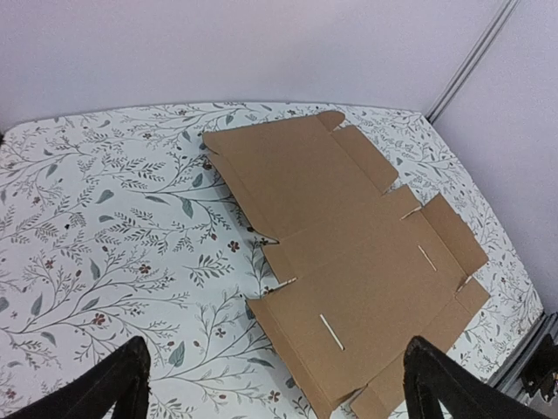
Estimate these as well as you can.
What's the depth to the point at (203, 80)? Roughly is fine.
Answer: 536 millimetres
Work out how far the point at (339, 203) is from the camera's viewpoint. Roughly is fine.
Answer: 519 millimetres
Is the point at (118, 169) nearer to the point the photo was taken from than the point at (276, 38)? Yes or no?
Answer: yes
